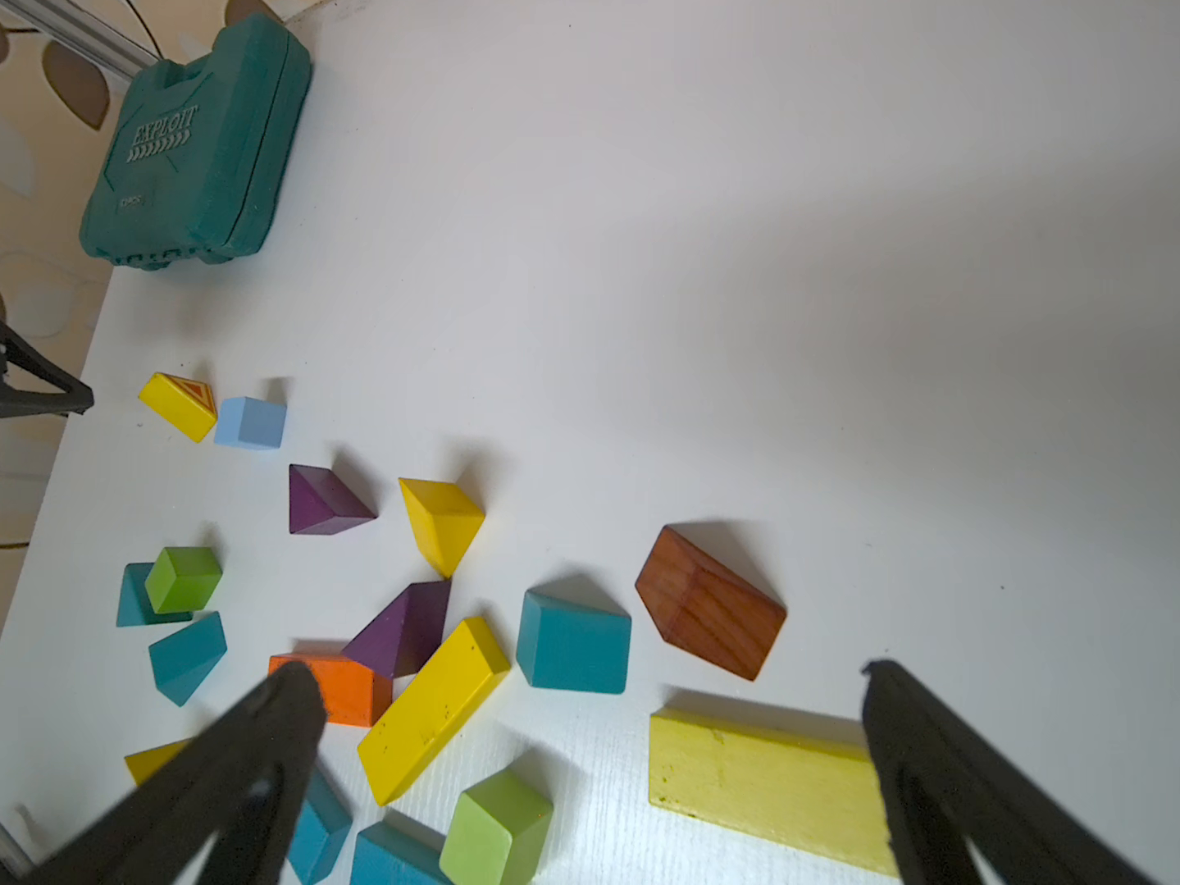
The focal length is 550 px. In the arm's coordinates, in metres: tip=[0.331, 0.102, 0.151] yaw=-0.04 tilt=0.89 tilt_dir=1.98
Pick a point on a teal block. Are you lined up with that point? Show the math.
Teal block: at (571, 636)
Where the gripper would land if lowered vertically: (749, 631)
Error right in the image ≈ -0.072 m
Error up in the image ≈ -0.005 m
Image right, in the arm's axes = (cos(yaw), sin(yaw)) = (cos(-0.04), sin(-0.04)) = (0.999, -0.040)
Image up, in the arm's axes = (-sin(yaw), cos(yaw)) = (0.040, 0.999)
Move = error right * image right + error up * image up = -0.072 * (0.999, -0.040) + (-0.005) * (0.040, 0.999) = (-0.072, -0.002) m
Goal = tip + move = (0.331, 0.102) + (-0.072, -0.002) = (0.259, 0.100) m
Length of the move = sqrt((-0.072)^2 + (-0.002)^2) = 0.072 m
Lined up (within 0.02 m)? 0.072 >= 0.02, so no
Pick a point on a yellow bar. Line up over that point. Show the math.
Yellow bar: at (430, 712)
Where the gripper would land if lowered vertically: (749, 631)
Error right in the image ≈ -0.153 m
Error up in the image ≈ -0.041 m
Image right, in the arm's axes = (cos(yaw), sin(yaw)) = (cos(-0.04), sin(-0.04)) = (0.999, -0.040)
Image up, in the arm's axes = (-sin(yaw), cos(yaw)) = (0.040, 0.999)
Move = error right * image right + error up * image up = -0.153 * (0.999, -0.040) + (-0.041) * (0.040, 0.999) = (-0.154, -0.035) m
Goal = tip + move = (0.331, 0.102) + (-0.154, -0.035) = (0.177, 0.067) m
Length of the move = sqrt((-0.154)^2 + (-0.035)^2) = 0.158 m
Lined up before the move (within 0.02 m)? 0.158 >= 0.02, so no
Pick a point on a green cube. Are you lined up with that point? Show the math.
Green cube: at (183, 579)
Where the gripper would land if lowered vertically: (749, 631)
Error right in the image ≈ -0.367 m
Error up in the image ≈ 0.012 m
Image right, in the arm's axes = (cos(yaw), sin(yaw)) = (cos(-0.04), sin(-0.04)) = (0.999, -0.040)
Image up, in the arm's axes = (-sin(yaw), cos(yaw)) = (0.040, 0.999)
Move = error right * image right + error up * image up = -0.367 * (0.999, -0.040) + 0.012 * (0.040, 0.999) = (-0.366, 0.027) m
Goal = tip + move = (0.331, 0.102) + (-0.366, 0.027) = (-0.035, 0.129) m
Length of the move = sqrt((-0.366)^2 + 0.027^2) = 0.367 m
Lined up (within 0.02 m)? 0.367 >= 0.02, so no
